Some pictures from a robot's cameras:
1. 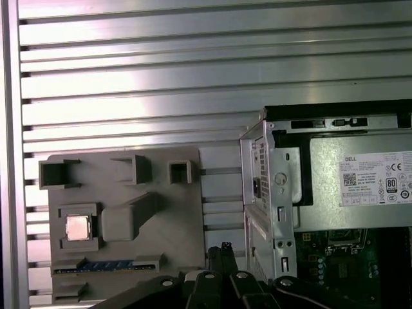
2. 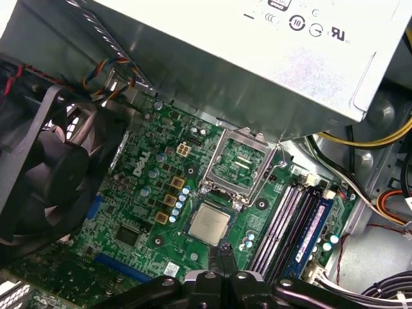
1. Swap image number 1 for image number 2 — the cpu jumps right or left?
Right
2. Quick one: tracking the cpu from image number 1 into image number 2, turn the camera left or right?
Right
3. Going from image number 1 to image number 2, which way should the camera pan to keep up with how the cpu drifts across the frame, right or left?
Right
